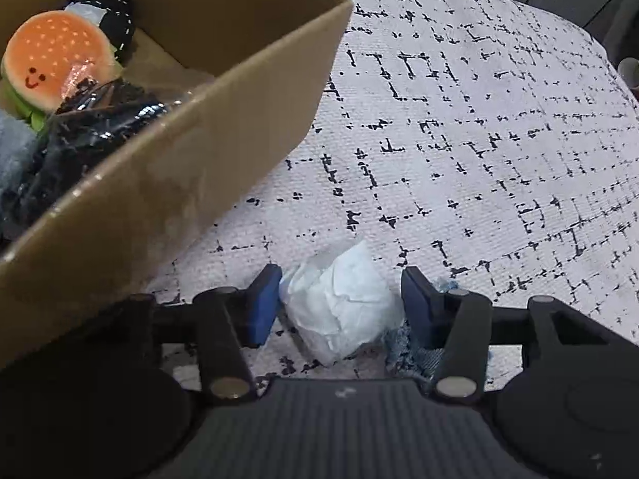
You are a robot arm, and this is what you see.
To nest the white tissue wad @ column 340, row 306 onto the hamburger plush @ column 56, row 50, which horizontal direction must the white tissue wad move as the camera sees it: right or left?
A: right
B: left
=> B
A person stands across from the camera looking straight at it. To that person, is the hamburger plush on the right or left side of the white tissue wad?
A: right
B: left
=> A
